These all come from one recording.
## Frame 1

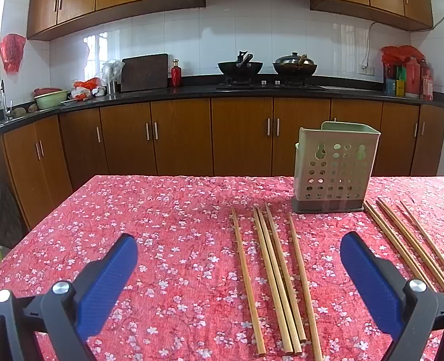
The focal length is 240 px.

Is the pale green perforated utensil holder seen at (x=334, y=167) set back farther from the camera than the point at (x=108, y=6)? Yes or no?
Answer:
No
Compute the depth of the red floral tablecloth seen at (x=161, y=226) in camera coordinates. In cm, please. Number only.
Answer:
36.9
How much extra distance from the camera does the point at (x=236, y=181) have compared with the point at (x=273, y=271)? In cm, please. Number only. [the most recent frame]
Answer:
24.5
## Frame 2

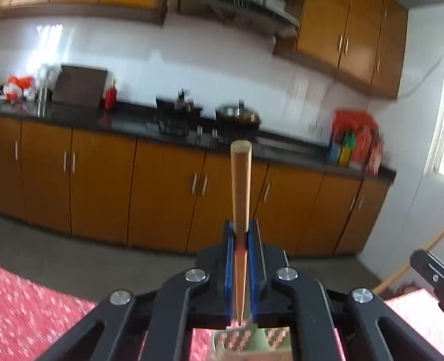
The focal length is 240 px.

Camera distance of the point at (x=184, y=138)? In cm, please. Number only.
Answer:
131.9
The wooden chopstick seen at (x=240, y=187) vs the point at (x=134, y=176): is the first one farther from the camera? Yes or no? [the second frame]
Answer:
No
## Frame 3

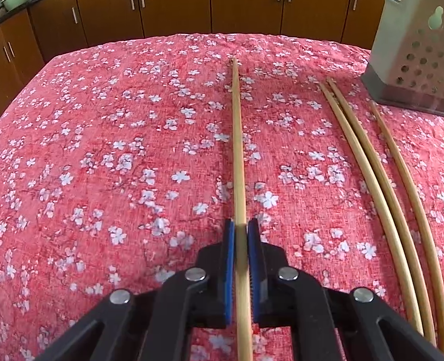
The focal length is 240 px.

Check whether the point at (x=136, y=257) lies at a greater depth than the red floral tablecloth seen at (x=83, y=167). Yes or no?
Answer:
No
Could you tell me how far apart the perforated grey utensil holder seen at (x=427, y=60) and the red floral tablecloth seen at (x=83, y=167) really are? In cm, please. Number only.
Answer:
31.7
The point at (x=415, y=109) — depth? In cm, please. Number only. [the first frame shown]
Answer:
132.4
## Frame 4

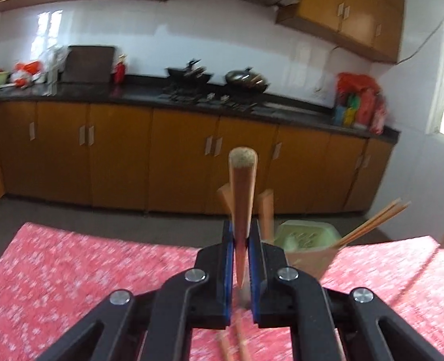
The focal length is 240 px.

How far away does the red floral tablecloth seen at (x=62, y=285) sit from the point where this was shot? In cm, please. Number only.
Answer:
31.6
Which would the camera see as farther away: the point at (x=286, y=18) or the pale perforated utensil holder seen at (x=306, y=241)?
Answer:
point at (x=286, y=18)
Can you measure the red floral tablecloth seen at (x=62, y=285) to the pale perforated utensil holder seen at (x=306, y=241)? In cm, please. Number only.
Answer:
41.4
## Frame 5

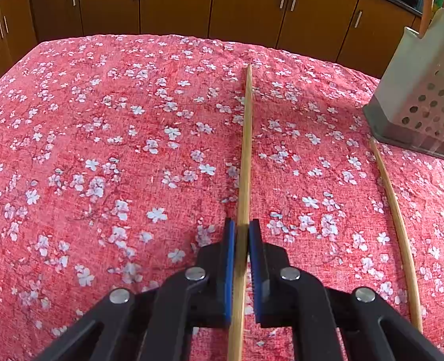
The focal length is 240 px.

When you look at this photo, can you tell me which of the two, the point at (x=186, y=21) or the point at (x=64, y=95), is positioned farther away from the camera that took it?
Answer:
point at (x=186, y=21)
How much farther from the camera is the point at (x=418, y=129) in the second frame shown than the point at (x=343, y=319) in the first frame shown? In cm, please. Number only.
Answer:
123.7
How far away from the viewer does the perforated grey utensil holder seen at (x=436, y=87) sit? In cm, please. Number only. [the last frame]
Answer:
13.6
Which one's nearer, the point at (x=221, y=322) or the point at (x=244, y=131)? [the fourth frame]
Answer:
point at (x=221, y=322)
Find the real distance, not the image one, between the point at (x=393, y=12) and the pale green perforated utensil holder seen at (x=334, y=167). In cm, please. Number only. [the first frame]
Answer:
193.8
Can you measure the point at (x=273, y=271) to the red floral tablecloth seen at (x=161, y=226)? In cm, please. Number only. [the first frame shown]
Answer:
18.7
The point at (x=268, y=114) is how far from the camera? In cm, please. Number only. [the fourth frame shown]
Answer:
144.4
